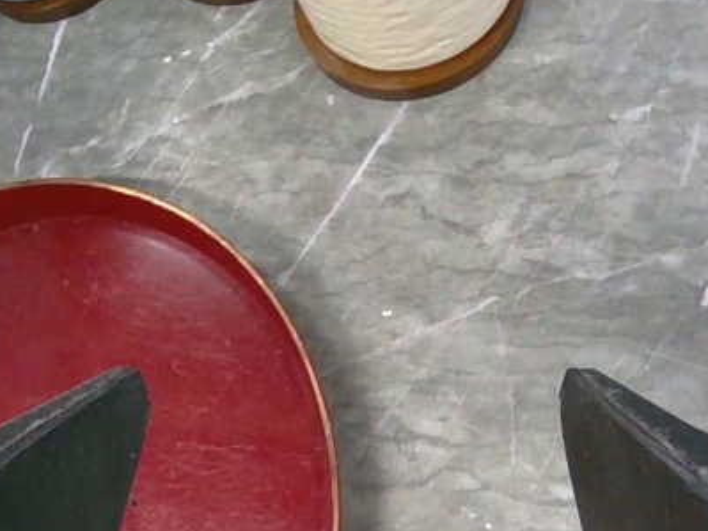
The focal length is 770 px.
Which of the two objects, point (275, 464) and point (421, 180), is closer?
point (275, 464)

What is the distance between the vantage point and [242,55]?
38.7 centimetres

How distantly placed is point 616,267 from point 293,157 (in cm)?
15.4

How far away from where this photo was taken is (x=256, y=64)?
1.259ft

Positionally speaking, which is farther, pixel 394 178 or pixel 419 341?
pixel 394 178

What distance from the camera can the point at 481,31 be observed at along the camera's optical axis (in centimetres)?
33.6

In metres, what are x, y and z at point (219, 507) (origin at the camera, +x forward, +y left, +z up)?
(0.323, 0.057, -0.101)

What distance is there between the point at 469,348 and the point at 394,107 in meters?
0.118

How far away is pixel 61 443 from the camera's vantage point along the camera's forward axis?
0.113 m

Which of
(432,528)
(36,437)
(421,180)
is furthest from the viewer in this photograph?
(421,180)

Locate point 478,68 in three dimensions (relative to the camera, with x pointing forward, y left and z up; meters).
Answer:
(0.346, -0.056, 0.088)

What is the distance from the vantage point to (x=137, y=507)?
33.2 cm

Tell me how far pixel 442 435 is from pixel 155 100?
220 mm

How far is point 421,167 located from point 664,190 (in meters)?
0.104

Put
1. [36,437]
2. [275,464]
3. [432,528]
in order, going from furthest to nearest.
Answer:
1. [275,464]
2. [432,528]
3. [36,437]

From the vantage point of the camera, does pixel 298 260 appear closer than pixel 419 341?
No

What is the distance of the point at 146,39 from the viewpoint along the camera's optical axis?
0.406 metres

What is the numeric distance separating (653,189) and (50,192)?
0.271 meters

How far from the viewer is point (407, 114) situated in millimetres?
354

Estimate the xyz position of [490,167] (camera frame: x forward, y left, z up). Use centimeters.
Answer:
(33.7, -6.0, 4.3)

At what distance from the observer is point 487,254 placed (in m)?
0.326

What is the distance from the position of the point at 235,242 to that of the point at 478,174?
0.378 feet

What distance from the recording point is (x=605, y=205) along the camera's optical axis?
1.045ft
